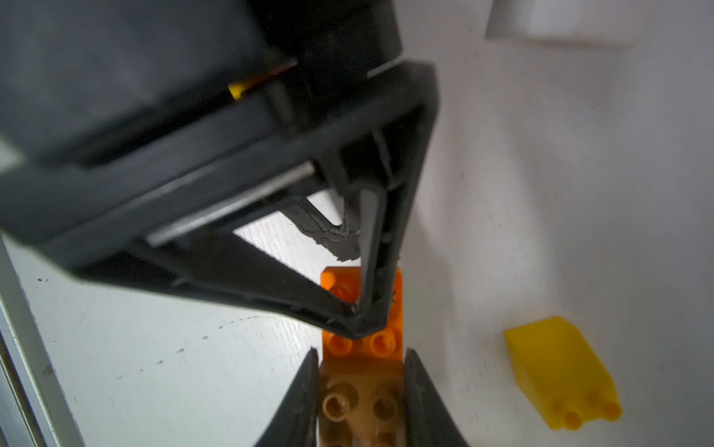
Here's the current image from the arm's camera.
Q1. Up or down from the gripper's aim in the wrist cam: how far to the orange lego plate at (380,345)?
A1. Up: 7 millimeters.

Q2. The brown lego brick at (359,402) closer than 30 millimeters to the fingertips? Yes or no?
A2. Yes.

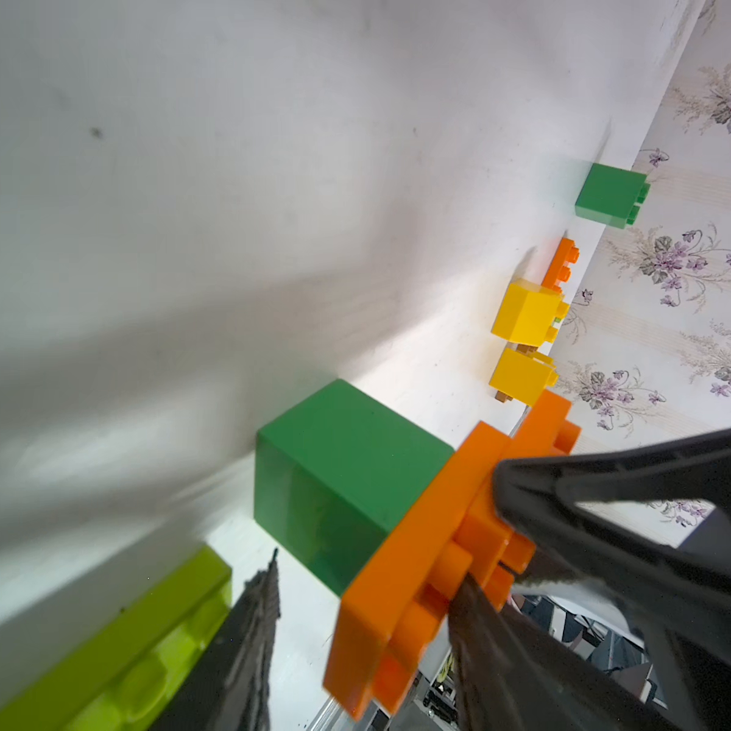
Q3. Up or down from the gripper's aim in the wrist cam: how far to the cube?
A3. Up: 22 millimeters.

